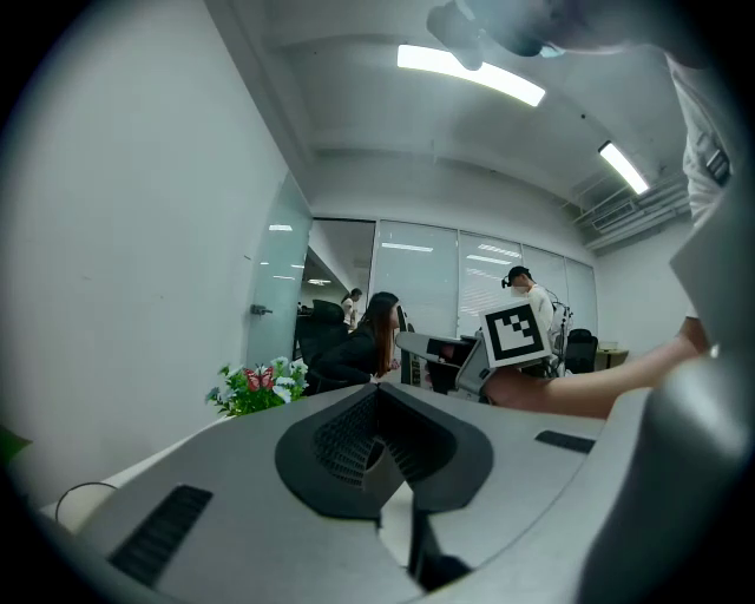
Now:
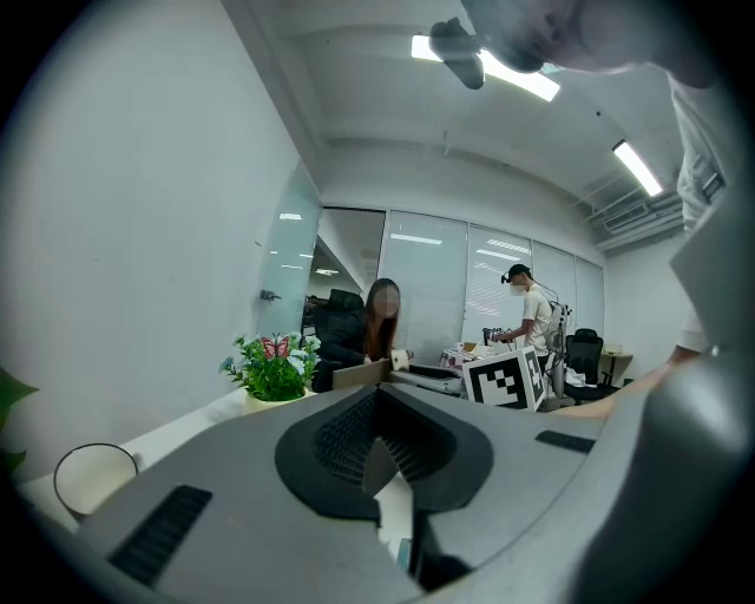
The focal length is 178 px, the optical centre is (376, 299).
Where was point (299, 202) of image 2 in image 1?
[288, 213]
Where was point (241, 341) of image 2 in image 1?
[226, 370]
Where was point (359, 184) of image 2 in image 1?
[348, 195]
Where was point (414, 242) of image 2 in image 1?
[405, 251]
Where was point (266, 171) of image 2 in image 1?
[254, 184]
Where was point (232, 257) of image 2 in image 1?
[221, 272]
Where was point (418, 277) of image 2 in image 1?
[410, 286]
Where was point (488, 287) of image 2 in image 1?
[481, 292]
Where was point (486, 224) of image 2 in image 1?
[476, 231]
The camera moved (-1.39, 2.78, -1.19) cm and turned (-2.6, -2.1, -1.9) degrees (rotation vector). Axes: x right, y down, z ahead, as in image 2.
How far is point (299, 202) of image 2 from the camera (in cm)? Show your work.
Match in image 1: (288, 213)
Lens distortion: too large to triangulate
Depth by eye ≈ 166.7 cm
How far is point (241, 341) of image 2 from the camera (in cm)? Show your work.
Match in image 1: (226, 370)
Lens distortion: too large to triangulate
Depth by eye ≈ 25.8 cm
